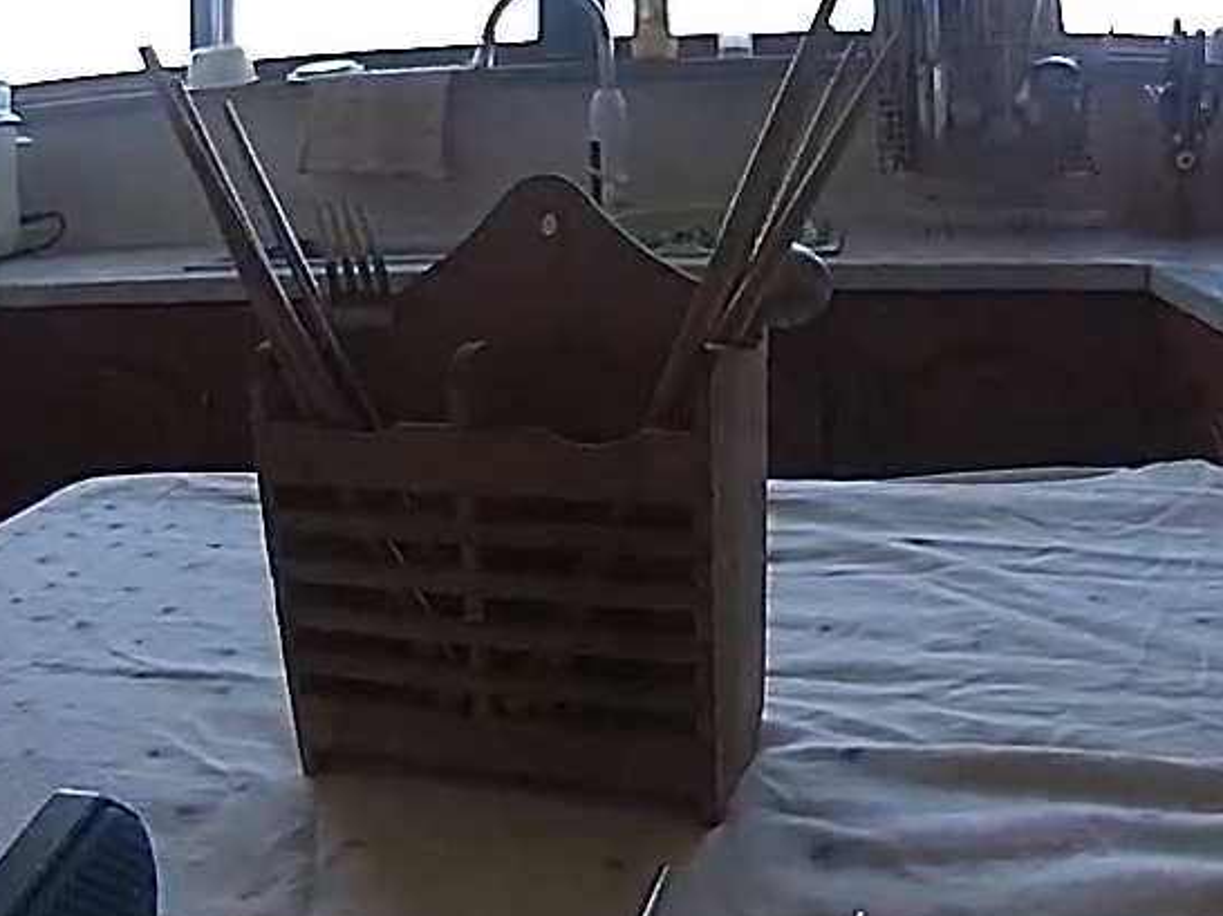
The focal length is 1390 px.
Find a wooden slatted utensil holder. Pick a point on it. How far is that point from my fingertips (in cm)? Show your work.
Where the fingertips would meet: pixel (730, 785), depth ~ 12.9 cm
Wooden slatted utensil holder: pixel (523, 581), depth ~ 39.0 cm
Ahead = object depth - fingertip depth = 39.0 - 12.9 = 26.1 cm
Right of the fingertips ~ -5.7 cm
Down from the fingertips ~ 1.4 cm
Straight-line distance = sqrt(ahead**2 + right**2 + down**2) = sqrt(26.1**2 + (-5.7)**2 + 1.4**2) = 26.8 cm
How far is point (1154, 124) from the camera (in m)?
1.794
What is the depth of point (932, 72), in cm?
177.5
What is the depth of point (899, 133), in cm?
180.9
